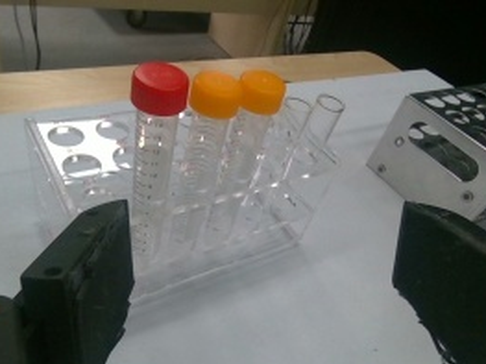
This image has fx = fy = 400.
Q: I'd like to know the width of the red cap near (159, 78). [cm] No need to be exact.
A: approx. 2 centimetres
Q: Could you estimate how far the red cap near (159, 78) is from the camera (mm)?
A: approx. 143 millimetres
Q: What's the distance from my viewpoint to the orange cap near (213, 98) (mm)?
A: approx. 157 millimetres
